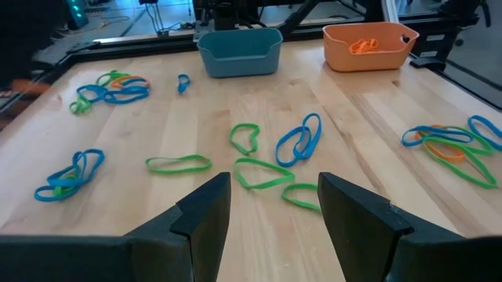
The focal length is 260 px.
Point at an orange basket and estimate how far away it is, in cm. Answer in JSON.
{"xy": [343, 35], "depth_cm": 50.7}
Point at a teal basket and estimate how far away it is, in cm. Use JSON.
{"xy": [241, 51], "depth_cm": 53.1}
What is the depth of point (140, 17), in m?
4.271
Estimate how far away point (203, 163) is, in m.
0.303
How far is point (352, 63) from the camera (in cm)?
45.6
